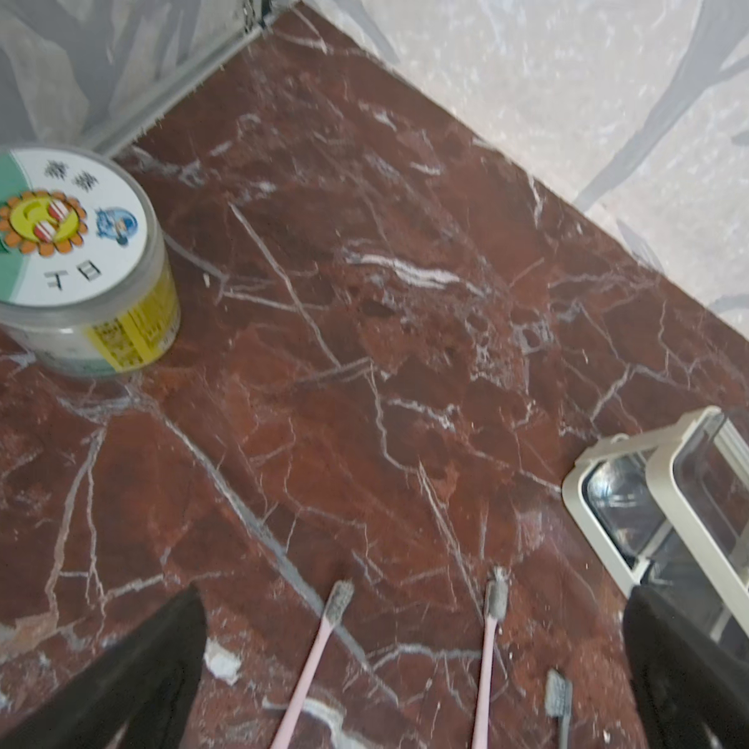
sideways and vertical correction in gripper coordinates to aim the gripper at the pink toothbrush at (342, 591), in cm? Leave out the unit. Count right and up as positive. [-4.2, -13.6]
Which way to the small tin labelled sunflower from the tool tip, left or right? left
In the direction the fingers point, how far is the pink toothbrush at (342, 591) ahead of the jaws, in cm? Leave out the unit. 10.7
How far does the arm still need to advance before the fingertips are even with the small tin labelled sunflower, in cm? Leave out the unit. 12.5
